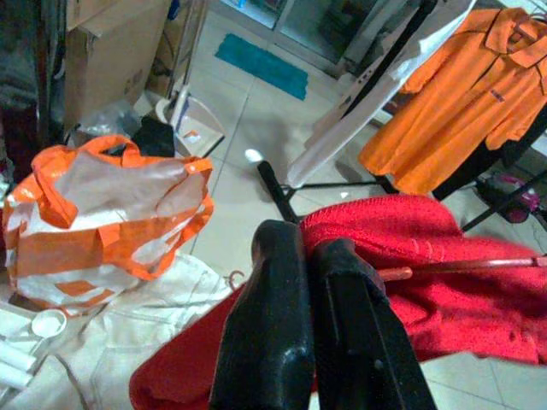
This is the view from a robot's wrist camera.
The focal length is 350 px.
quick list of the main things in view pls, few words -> gripper, red cloth, bag, cardboard box, shirt, floor mat, pale fabric
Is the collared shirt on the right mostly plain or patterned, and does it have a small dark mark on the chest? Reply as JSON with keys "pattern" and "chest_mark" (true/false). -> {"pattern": "plain", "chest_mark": true}
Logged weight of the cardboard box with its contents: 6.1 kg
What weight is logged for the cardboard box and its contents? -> The cardboard box and its contents are logged at 6.1 kg.
is the orange bag at pixel x=112, y=214 nearer to camera compared to the point at x=206, y=126
(Y/N) -> Y
How much farther away does the point at x=238, y=116 sit than the point at x=60, y=353? Report lengths in m. -> Along the optical axis, the point at x=238, y=116 is offset behind the point at x=60, y=353 by 0.781 m.
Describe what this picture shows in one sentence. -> A black gripper is at a piece of red fabric in a cluttered tiled room, with a bag, a cardboard box, a floor mat and hanging clothes around it.
